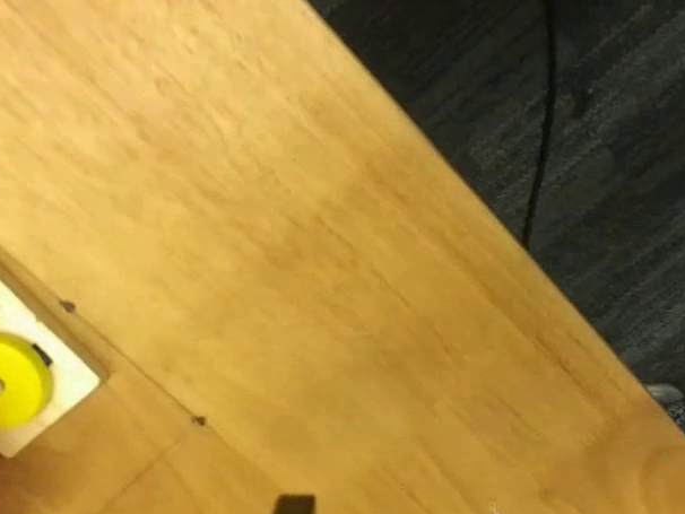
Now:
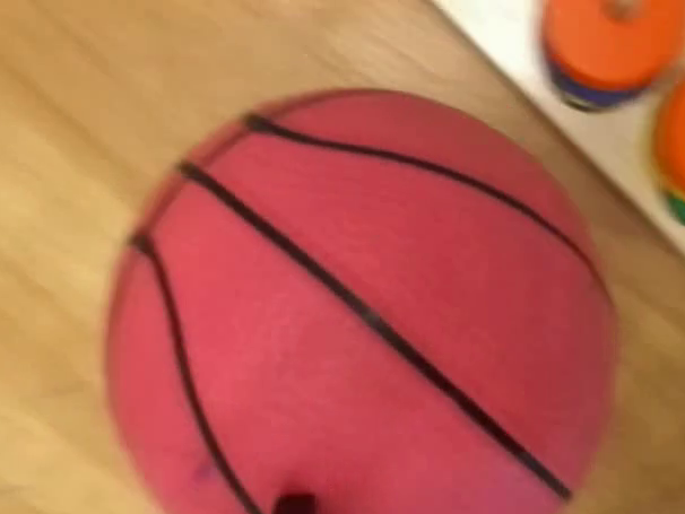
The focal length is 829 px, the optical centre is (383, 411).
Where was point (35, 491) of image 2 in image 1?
out of view
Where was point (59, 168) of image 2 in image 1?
out of view
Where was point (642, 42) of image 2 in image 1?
out of view
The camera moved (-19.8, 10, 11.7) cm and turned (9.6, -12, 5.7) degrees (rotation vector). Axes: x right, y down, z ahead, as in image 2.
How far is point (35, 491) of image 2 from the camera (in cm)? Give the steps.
In image 1: out of view, so can't triangulate
Estimated depth ≈ 28.4 cm
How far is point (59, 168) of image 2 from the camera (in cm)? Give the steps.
In image 1: out of view, so can't triangulate
Estimated depth ≈ 25.7 cm
